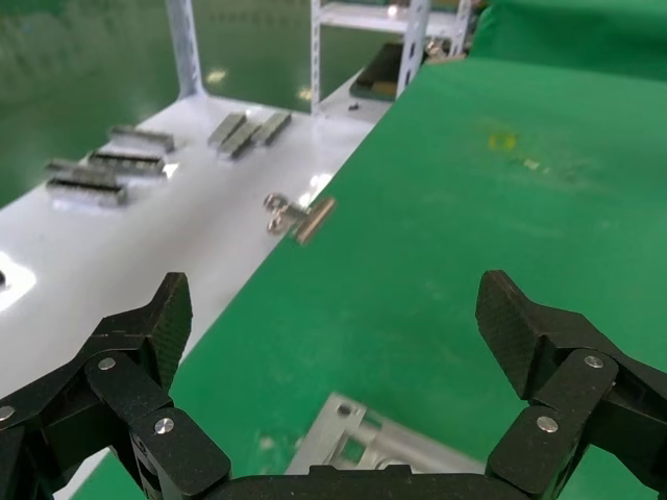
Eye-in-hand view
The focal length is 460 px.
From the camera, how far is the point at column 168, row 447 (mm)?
The depth is 80 millimetres.
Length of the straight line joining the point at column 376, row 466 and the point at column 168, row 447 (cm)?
About 22.2 centimetres apart.
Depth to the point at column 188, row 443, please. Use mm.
Depth: 81 millimetres.
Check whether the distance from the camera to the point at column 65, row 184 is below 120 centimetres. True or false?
true
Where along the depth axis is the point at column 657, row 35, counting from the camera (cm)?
Depth: 110.4 centimetres.
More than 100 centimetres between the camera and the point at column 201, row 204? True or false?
false
